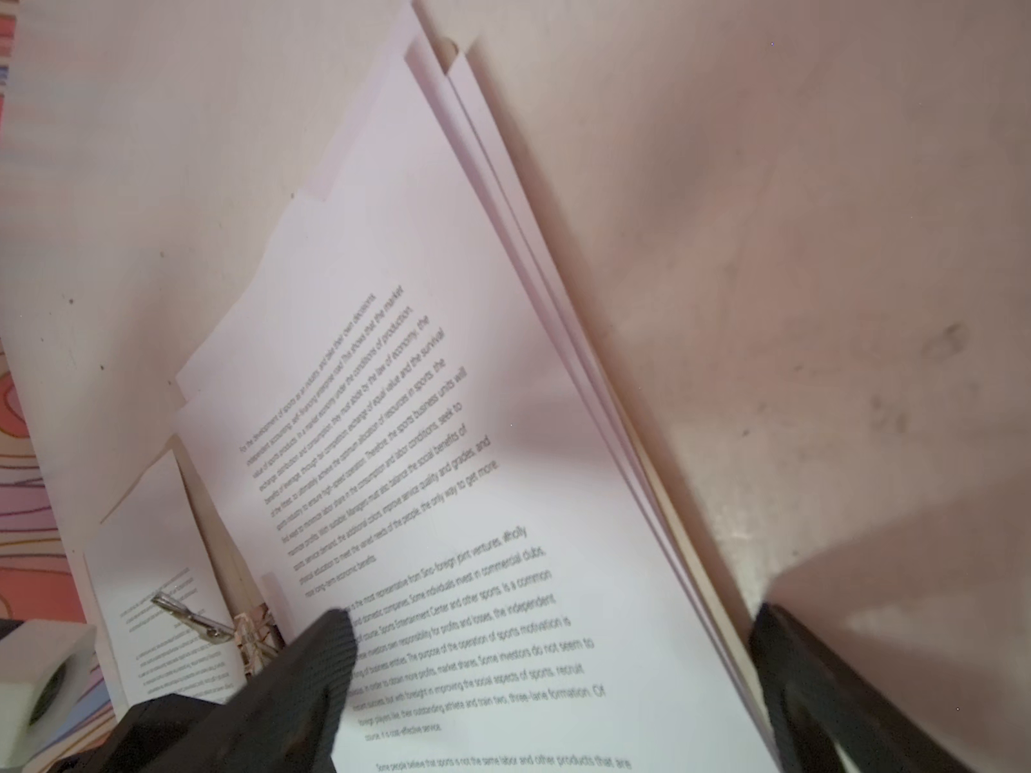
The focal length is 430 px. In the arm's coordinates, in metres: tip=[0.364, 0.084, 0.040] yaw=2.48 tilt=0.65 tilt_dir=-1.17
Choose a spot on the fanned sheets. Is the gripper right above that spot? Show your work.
Fanned sheets: pixel (462, 469)
Spot straight below the gripper: (603, 568)
Error right in the picture: about -0.048 m
Error up in the picture: about 0.018 m
Picture right, in the arm's axes = (cos(yaw), sin(yaw)) = (cos(2.48), sin(2.48)) = (-0.789, 0.614)
Picture up, in the arm's axes = (-sin(yaw), cos(yaw)) = (-0.614, -0.789)
Move = error right * picture right + error up * picture up = -0.048 * (-0.789, 0.614) + 0.018 * (-0.614, -0.789) = (0.027, -0.044) m
Target = tip + move = (0.364, 0.084) + (0.027, -0.044) = (0.391, 0.040) m
Length of the move = sqrt(0.027^2 + (-0.044)^2) = 0.052 m
Lined up (within 0.02 m)? 0.052 >= 0.02, so no
